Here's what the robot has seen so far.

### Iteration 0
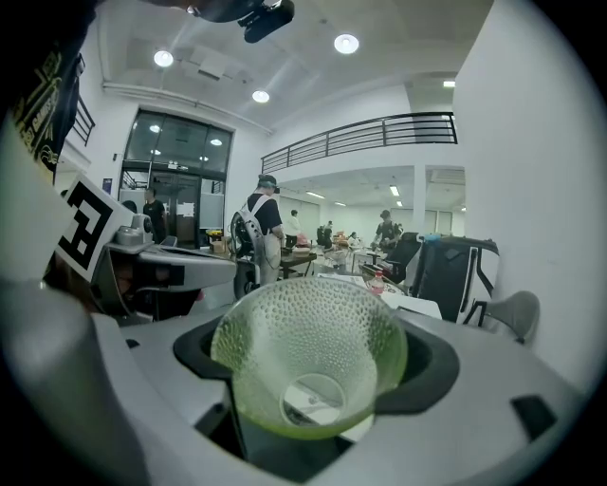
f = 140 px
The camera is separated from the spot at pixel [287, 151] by 4.54 m.
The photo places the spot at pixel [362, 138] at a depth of 2.88 m.

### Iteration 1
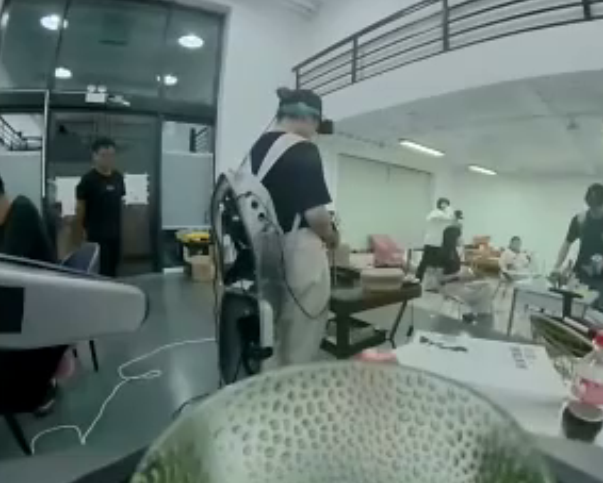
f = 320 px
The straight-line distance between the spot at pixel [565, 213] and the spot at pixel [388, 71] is 4.45 m.
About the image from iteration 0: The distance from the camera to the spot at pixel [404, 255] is 1.84 m.
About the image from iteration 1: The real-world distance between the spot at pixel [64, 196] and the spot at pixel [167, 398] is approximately 4.18 m.
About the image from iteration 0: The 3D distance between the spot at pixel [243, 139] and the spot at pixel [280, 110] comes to 1.87 m.
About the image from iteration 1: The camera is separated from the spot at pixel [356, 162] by 6.90 m.
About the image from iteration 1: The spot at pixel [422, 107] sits 3.65 m from the camera.
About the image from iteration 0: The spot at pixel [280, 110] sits 4.05 m from the camera.
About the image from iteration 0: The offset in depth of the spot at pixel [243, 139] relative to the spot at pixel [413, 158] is 2.63 m.
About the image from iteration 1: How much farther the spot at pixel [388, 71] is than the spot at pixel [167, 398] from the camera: 2.05 m.
